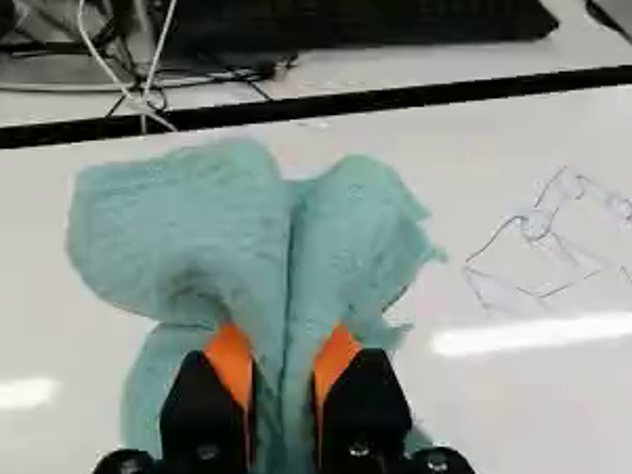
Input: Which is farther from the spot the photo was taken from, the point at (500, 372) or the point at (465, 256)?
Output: point at (465, 256)
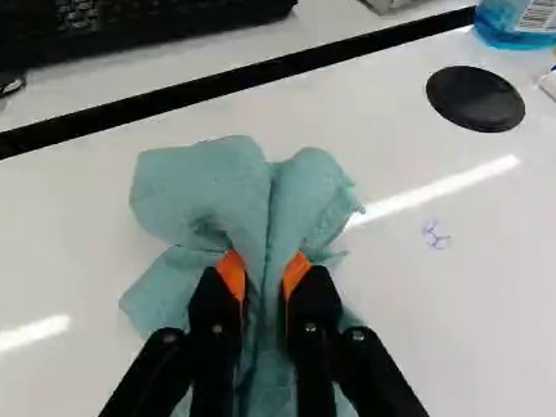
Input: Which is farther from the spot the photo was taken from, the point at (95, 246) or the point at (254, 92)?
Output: point at (254, 92)
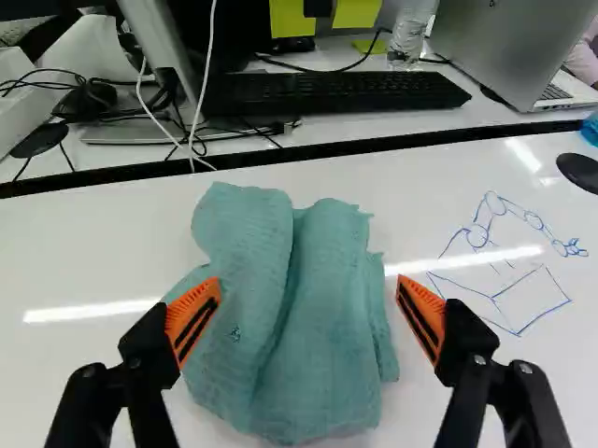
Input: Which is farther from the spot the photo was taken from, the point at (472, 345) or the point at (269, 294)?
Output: point at (269, 294)
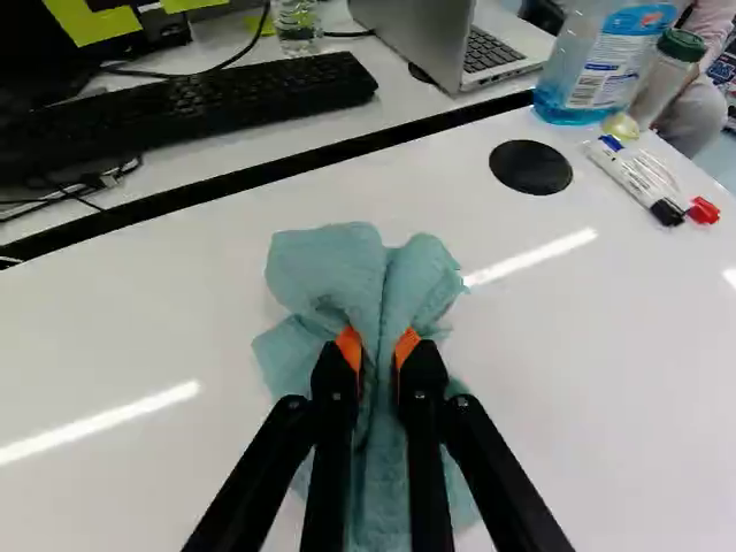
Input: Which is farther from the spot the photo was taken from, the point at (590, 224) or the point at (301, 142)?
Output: point at (301, 142)
